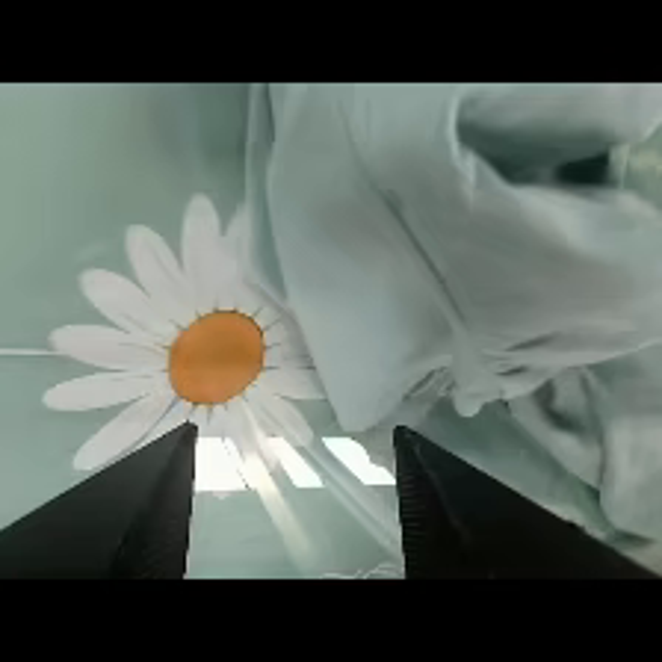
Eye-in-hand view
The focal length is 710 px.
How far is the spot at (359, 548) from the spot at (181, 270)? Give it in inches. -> 6.6
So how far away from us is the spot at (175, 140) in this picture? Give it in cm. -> 23.2
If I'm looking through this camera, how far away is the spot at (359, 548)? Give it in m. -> 0.339
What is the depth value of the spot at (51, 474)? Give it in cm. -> 24.9
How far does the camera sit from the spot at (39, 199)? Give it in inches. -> 8.5
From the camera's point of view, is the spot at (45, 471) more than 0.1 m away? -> Yes
